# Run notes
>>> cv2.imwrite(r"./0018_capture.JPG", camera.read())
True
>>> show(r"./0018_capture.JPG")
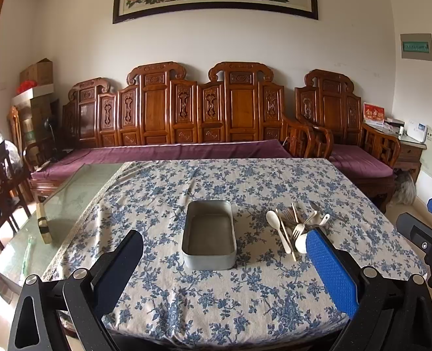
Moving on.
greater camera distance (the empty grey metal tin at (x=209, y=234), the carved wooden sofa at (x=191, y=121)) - the carved wooden sofa
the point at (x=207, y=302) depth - 1.1 ft
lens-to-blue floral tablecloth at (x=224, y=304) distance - 1.1 ft
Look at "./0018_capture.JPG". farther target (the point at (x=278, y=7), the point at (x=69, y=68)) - the point at (x=69, y=68)
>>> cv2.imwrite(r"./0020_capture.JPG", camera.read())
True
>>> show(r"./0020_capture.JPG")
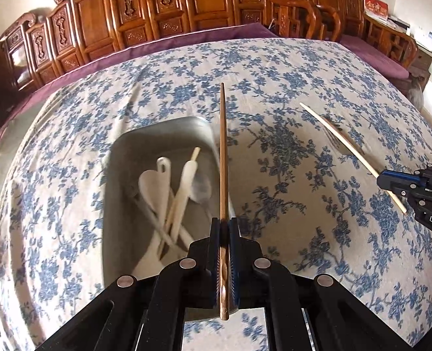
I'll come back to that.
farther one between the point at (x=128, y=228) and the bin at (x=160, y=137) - the bin at (x=160, y=137)
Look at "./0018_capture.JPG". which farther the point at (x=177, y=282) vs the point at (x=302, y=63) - the point at (x=302, y=63)
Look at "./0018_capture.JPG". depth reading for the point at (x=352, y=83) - 4.6 ft
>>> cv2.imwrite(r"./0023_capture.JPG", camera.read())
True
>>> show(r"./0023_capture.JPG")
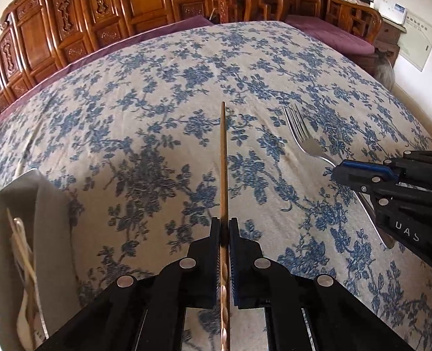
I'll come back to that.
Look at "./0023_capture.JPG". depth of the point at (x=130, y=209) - 0.6 ft
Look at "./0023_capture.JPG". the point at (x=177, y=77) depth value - 1.0 ft
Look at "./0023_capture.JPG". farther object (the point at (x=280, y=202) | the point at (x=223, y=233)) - the point at (x=280, y=202)
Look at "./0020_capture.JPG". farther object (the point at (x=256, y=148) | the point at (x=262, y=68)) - the point at (x=262, y=68)
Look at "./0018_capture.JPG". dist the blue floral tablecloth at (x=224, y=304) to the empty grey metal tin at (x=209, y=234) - 0.7 ft
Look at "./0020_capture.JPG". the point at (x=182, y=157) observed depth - 0.9 ft
